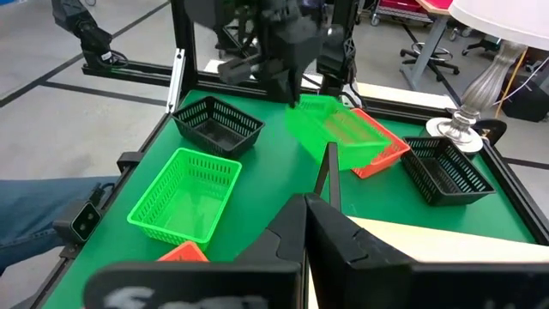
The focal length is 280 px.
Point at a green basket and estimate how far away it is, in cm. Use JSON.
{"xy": [176, 213], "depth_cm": 44.1}
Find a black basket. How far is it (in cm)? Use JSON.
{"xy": [449, 179], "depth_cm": 55.5}
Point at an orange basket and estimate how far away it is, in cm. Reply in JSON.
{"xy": [399, 147], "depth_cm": 54.6}
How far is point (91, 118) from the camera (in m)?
2.059
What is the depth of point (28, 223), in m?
0.568
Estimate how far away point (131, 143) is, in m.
1.870
